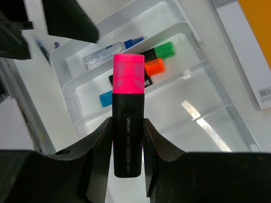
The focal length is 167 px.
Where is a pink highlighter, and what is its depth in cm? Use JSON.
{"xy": [128, 80], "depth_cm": 13.1}
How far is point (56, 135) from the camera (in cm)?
36.1
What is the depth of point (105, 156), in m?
0.098
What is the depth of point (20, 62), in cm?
42.0
